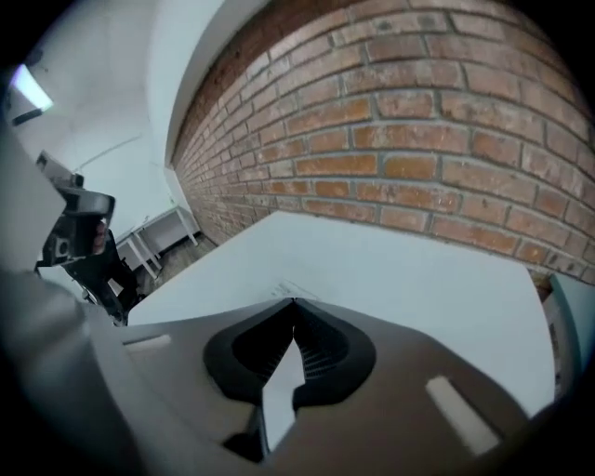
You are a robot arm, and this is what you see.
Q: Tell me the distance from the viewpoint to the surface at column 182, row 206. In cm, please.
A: Approximately 209.3 centimeters.
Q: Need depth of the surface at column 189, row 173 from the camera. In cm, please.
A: Approximately 121.6 centimeters.
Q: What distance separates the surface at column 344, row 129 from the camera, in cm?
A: Approximately 26.1 centimeters.
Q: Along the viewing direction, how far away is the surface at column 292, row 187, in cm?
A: Approximately 44.9 centimeters.
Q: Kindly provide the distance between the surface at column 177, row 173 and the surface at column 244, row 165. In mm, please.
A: Approximately 2169 millimeters.
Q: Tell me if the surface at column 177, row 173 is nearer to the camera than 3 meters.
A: Yes.
